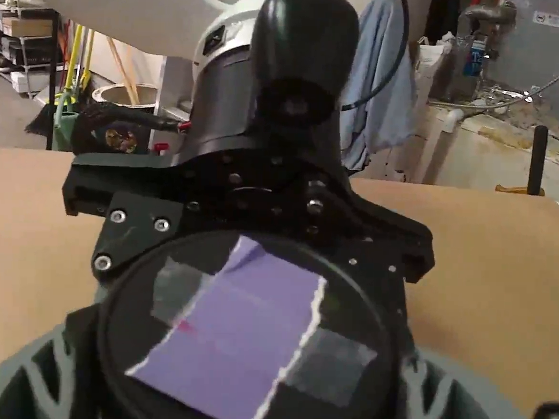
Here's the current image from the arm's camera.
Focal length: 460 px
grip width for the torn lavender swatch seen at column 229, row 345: 2.8cm
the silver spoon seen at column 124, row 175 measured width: not in the image
